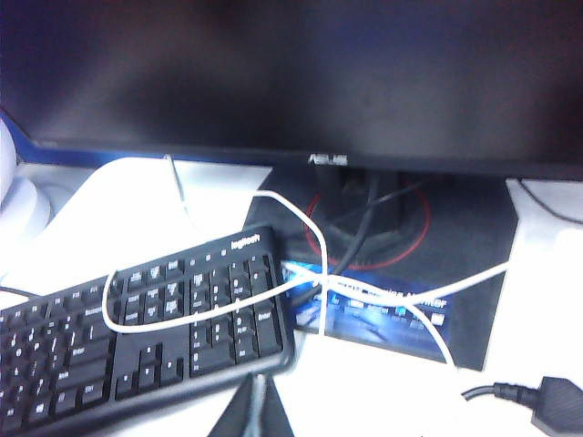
I'm wondering how far the spot at pixel (241, 419) is from the spot at pixel (231, 317). (Unit: metres) approx. 0.270 m
Compute the depth difference, the spot at pixel (250, 252) minus the spot at pixel (241, 419). (Unit: metres) approx. 0.300 m
does the spot at pixel (168, 19) exceed 0.2 m in distance from the camera
Return a boolean. true
